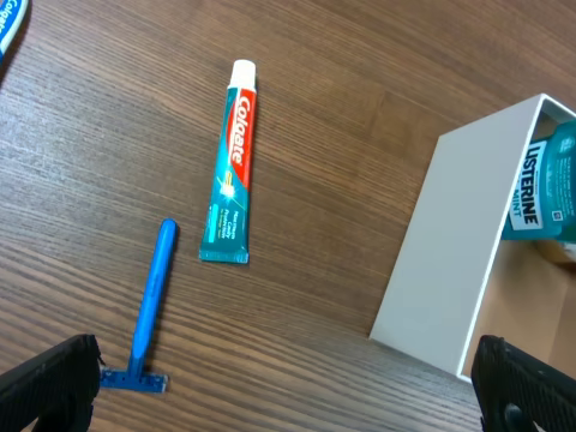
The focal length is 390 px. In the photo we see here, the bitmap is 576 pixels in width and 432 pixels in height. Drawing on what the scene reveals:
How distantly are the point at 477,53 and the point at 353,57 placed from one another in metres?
0.130

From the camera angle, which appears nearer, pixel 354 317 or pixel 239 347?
pixel 239 347

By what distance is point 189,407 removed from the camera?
0.866 ft

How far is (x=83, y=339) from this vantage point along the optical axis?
89 mm

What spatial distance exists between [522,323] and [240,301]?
256 mm

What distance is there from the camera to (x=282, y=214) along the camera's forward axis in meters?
0.295

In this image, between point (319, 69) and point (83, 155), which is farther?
point (319, 69)

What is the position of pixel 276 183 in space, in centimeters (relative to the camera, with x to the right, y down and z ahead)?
(-0.9, -2.5, 29.6)

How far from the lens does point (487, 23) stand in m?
0.371

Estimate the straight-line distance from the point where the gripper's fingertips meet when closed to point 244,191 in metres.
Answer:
0.188

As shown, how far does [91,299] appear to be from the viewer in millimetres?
253

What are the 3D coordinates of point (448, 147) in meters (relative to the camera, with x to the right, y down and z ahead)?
(0.131, -0.057, 0.318)

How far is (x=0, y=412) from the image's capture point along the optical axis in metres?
0.064

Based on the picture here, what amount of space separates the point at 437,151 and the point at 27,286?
1.055ft

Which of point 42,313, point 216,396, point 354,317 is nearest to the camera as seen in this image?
point 42,313

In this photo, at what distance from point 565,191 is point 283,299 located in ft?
0.630

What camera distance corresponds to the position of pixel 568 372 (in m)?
0.333

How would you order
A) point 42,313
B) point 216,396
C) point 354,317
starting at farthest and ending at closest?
point 354,317 > point 216,396 > point 42,313

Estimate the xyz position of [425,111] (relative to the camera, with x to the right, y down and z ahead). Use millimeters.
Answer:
(120, -92, 341)

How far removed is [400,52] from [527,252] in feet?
0.708

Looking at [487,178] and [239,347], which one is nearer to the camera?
[487,178]

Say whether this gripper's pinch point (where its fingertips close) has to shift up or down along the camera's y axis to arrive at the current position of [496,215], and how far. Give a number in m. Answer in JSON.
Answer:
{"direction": "up", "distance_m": 0.034}

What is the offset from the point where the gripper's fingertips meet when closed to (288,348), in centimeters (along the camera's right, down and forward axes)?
(0.1, 6.4, 19.2)

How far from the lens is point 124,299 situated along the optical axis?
0.258 meters

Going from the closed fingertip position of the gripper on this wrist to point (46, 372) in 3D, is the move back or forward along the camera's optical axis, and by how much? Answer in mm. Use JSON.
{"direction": "back", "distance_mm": 20}

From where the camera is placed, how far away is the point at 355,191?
314mm

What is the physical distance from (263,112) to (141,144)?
93 millimetres
